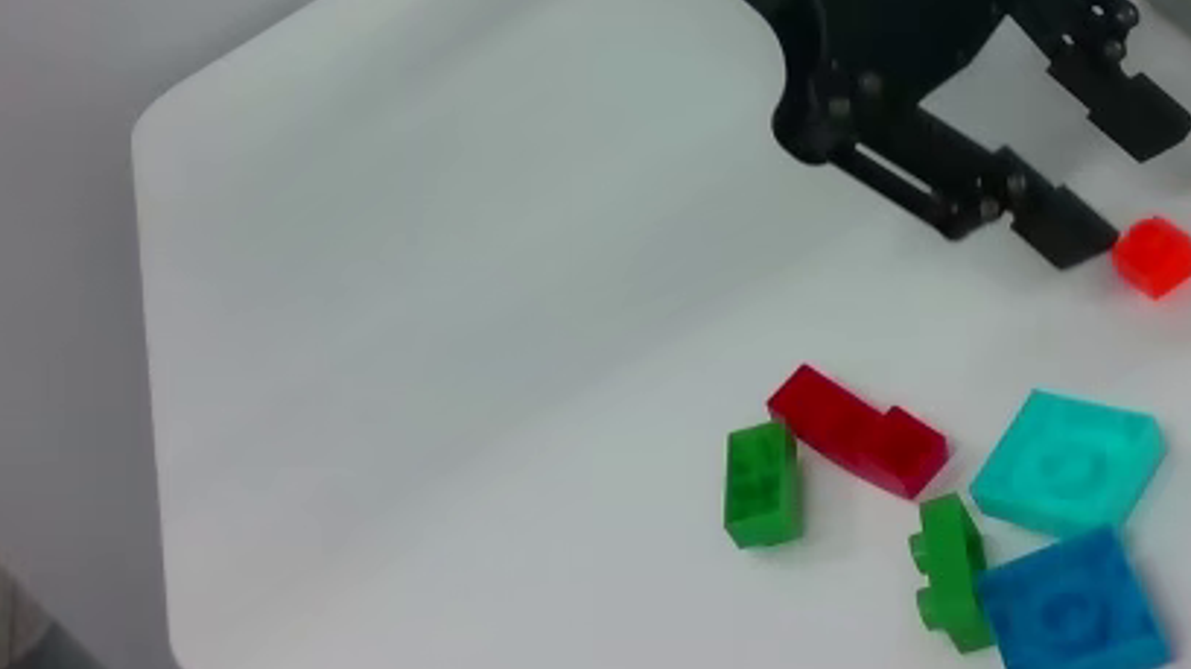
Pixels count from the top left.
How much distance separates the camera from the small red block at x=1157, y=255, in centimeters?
Roughly 43.9 cm from the viewpoint.
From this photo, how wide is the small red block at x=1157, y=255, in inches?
0.7 in wide.
